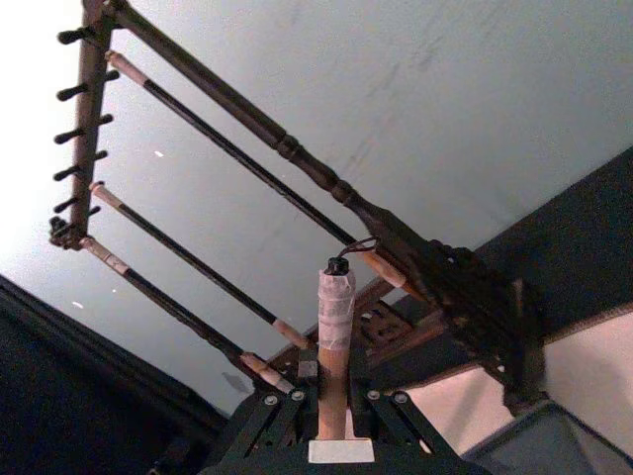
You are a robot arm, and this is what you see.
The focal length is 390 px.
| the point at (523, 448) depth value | 0.157 m |
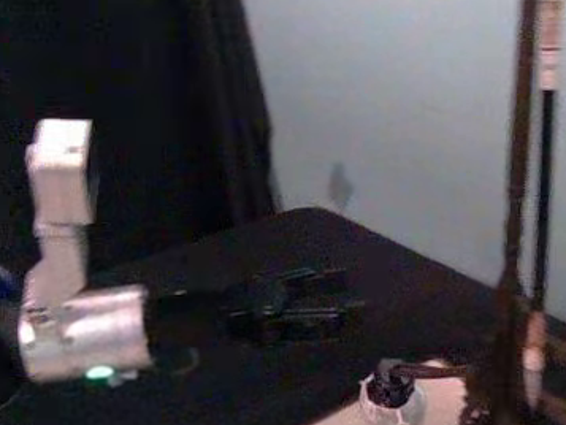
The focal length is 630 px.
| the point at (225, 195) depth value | 1.081 m |
